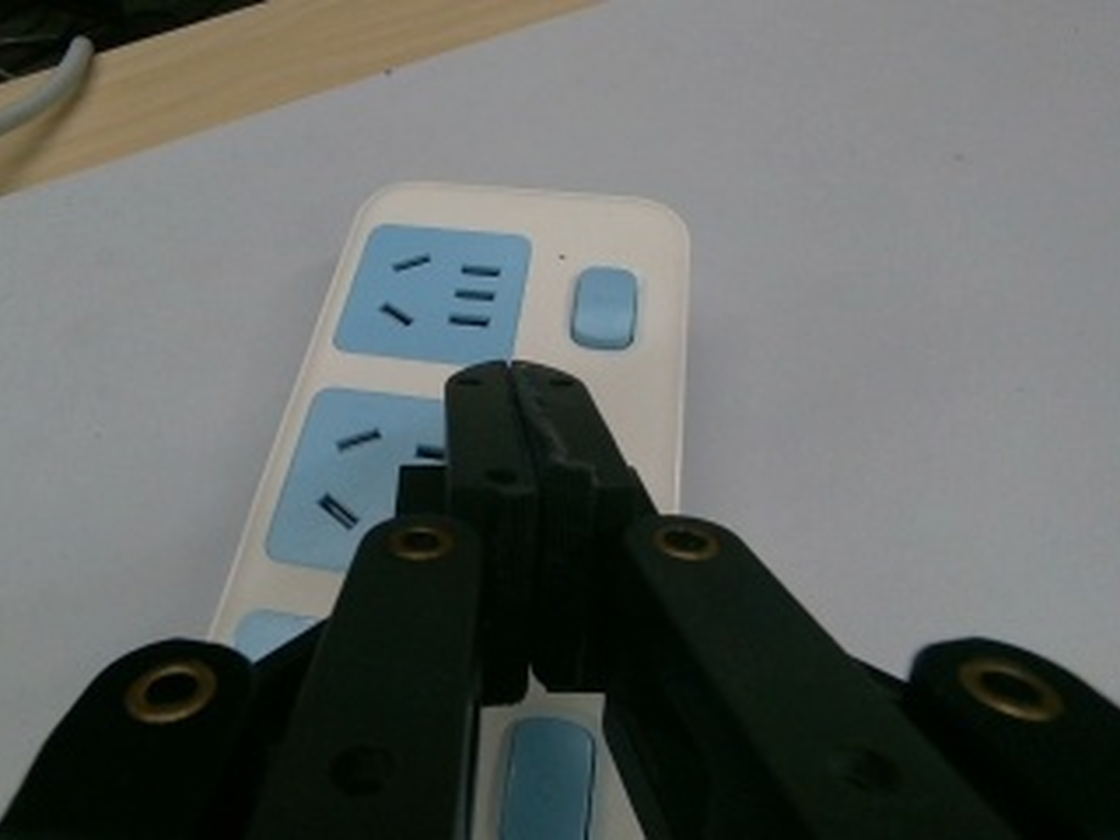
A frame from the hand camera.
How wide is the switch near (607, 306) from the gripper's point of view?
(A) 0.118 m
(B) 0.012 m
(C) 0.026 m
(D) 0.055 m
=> B
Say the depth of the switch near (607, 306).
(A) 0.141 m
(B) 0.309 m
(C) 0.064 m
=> A
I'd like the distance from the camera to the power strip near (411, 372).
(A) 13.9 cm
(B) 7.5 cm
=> A
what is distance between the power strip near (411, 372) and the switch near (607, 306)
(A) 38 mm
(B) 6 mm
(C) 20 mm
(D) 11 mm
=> A
